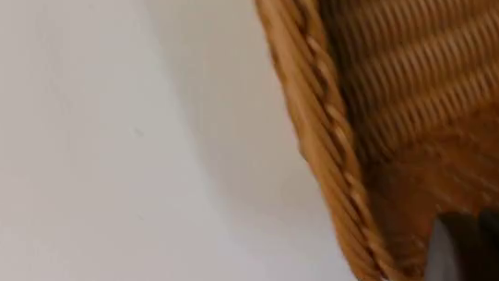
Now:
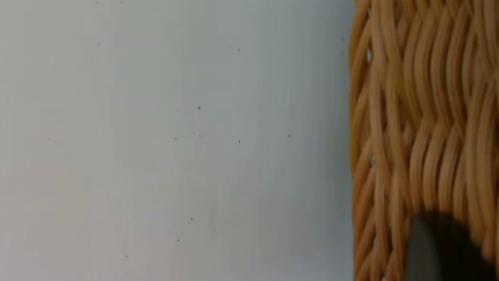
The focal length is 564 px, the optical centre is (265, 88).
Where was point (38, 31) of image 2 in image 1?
out of view
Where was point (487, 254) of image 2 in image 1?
on the gripper
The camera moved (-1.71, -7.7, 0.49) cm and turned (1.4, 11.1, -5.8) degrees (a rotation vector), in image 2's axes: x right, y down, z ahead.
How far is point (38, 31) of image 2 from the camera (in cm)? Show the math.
In image 1: out of view, so can't triangulate
Depth ≈ 20.1 cm
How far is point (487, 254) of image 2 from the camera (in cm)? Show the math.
In image 1: it moves with the camera, so can't triangulate
Depth ≈ 10.1 cm
